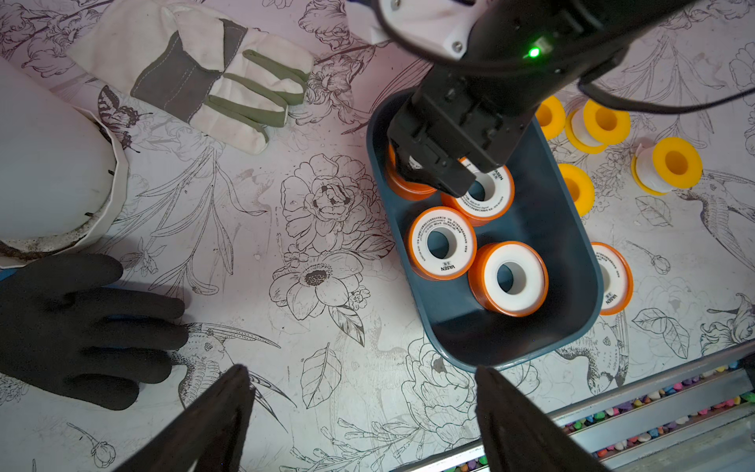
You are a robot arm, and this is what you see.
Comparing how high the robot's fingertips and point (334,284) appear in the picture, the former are lower.
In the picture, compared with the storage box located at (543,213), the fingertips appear lower.
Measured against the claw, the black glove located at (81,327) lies left.
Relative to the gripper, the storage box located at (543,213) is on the right.
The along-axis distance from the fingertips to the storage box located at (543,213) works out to 7.2 in.
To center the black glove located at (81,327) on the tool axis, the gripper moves 10.2 in to the left and 3.7 in down.
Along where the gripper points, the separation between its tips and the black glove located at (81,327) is 4.5 in.
